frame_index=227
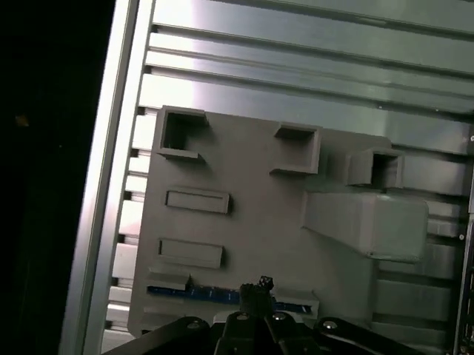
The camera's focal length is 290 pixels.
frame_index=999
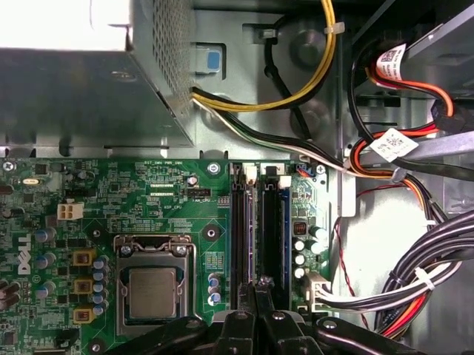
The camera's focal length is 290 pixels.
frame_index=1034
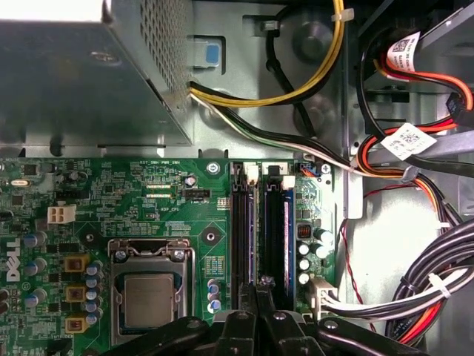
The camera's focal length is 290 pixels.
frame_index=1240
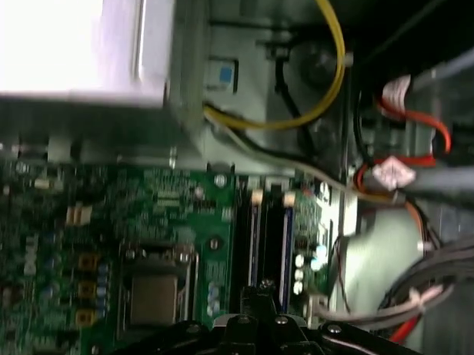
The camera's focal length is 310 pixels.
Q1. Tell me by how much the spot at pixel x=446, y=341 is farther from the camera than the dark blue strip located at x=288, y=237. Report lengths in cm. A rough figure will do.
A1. 4

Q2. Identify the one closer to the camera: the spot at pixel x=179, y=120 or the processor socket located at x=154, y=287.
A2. spot at pixel x=179, y=120

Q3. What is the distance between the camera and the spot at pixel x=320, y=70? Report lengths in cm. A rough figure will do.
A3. 23

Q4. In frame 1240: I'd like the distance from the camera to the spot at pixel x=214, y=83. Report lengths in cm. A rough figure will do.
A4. 22

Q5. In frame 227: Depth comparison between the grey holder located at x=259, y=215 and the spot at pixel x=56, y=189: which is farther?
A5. spot at pixel x=56, y=189

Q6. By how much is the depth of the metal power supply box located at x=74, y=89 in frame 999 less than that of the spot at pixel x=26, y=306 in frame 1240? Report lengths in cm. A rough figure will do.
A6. 12

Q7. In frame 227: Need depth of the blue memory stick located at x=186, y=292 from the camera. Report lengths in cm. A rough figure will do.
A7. 24

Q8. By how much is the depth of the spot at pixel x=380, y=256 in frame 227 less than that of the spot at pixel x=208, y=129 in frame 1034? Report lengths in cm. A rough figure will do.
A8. 7

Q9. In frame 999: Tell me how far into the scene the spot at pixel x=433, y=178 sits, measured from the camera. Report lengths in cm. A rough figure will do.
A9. 17

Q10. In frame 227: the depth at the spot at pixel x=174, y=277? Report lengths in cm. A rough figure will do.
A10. 25

